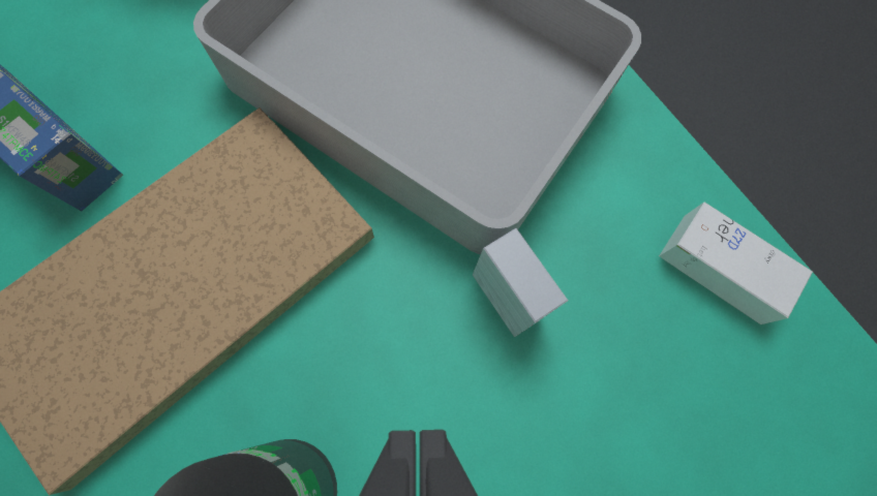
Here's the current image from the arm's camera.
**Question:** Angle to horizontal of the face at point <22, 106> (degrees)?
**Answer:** About 0 deg.

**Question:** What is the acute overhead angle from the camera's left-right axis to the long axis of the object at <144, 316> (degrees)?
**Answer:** About 43 deg.

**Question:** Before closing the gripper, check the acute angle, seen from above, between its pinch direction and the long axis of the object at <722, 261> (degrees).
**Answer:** About 38 deg.

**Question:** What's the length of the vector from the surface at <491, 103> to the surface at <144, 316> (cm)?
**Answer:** About 28.3cm.

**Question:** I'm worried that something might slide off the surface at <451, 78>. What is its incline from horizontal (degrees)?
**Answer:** About 0 deg.

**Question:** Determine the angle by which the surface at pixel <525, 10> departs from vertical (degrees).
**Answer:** About 0 deg.

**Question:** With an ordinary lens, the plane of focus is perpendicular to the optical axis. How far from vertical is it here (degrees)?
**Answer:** About 73 deg.

